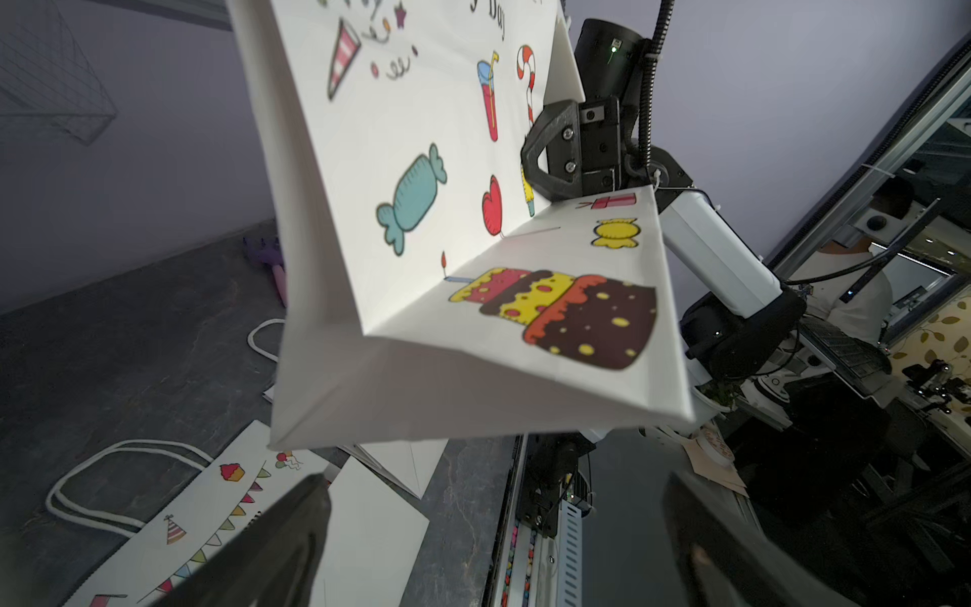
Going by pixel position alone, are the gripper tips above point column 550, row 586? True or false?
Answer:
True.
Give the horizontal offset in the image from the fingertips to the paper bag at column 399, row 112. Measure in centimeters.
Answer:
Should be 2.5 cm to the left.
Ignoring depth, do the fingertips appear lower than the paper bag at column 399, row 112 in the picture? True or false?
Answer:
True.
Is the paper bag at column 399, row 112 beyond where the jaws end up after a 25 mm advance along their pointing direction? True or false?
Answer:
True
